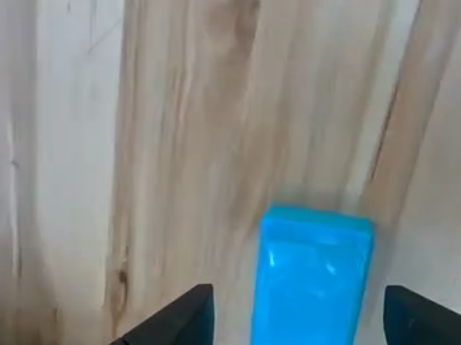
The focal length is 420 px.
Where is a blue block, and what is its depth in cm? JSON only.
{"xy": [314, 243], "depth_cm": 13.9}
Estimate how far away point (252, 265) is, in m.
0.161
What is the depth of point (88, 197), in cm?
16.6
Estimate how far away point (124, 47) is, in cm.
14.2
